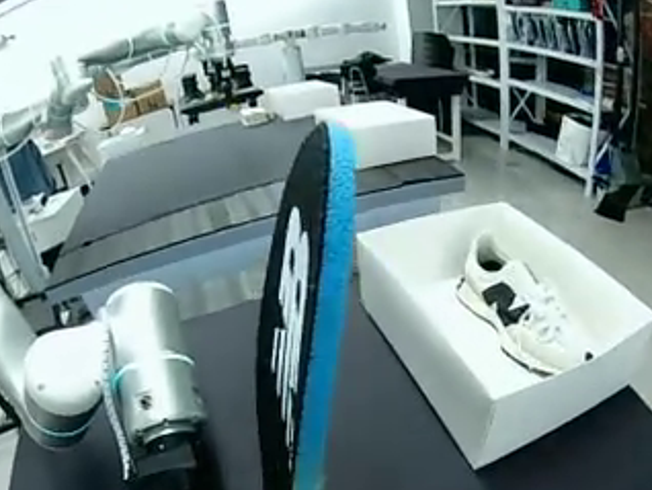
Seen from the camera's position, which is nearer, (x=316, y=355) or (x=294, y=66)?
(x=316, y=355)

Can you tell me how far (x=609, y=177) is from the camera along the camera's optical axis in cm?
275.9

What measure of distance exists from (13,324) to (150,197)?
1080 mm

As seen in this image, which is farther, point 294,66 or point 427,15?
point 427,15

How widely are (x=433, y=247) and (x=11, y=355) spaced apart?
67.5 centimetres

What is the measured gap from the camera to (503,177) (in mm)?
3305

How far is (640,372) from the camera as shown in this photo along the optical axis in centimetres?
143.4

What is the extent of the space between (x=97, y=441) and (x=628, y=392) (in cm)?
83.4

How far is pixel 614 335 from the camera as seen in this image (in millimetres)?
518

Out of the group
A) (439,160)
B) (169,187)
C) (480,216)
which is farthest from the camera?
(169,187)

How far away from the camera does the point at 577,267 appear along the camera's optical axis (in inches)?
23.24

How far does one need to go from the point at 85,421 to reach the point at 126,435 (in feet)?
0.225

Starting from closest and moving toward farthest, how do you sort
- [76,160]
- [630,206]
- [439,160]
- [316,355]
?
[316,355] → [439,160] → [630,206] → [76,160]

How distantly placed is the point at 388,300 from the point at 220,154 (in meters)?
1.355

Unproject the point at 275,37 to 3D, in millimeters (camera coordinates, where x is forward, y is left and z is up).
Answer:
(3472, 401, 1850)

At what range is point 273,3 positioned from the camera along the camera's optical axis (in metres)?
4.023

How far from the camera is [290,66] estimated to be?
365.7 cm

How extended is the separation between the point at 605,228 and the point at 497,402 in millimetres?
2744

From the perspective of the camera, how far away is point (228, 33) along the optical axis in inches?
52.84

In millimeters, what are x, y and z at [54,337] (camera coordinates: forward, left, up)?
(402, 302, -88)

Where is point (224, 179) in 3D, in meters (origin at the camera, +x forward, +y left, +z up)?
(1.486, 0.351, 0.241)

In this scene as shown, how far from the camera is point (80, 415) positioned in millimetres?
403

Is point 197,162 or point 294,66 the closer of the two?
point 197,162
